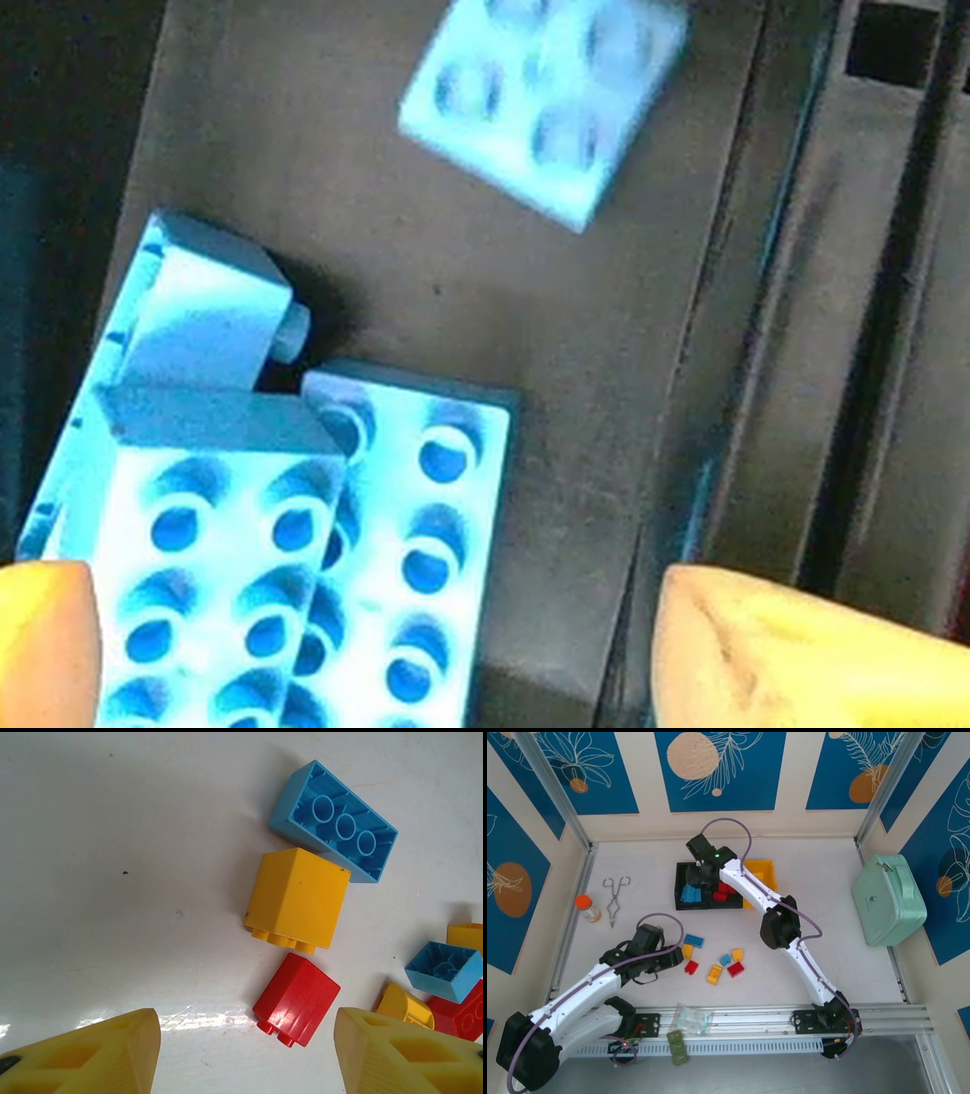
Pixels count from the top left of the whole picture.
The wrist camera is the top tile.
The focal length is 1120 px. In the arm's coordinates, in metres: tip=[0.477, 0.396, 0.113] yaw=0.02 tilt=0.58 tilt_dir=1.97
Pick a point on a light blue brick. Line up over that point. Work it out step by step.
Light blue brick: at (542, 72)
Where the gripper would land: (486, 486)
Error right in the picture ≈ 0.008 m
Error up in the picture ≈ 0.058 m
Picture right, in the arm's axes = (cos(yaw), sin(yaw)) = (cos(0.02), sin(0.02)) = (1.000, 0.020)
Picture up, in the arm's axes = (-sin(yaw), cos(yaw)) = (-0.020, 1.000)
Move = error right * picture right + error up * picture up = 0.008 * (1.000, 0.020) + 0.058 * (-0.020, 1.000) = (0.007, 0.058) m
Goal = tip + move = (0.477, 0.396) + (0.007, 0.058) = (0.484, 0.454) m
Length of the move = sqrt(0.007^2 + 0.058^2) = 0.058 m
Already lined up (within 0.02 m)? 0.058 >= 0.02, so no
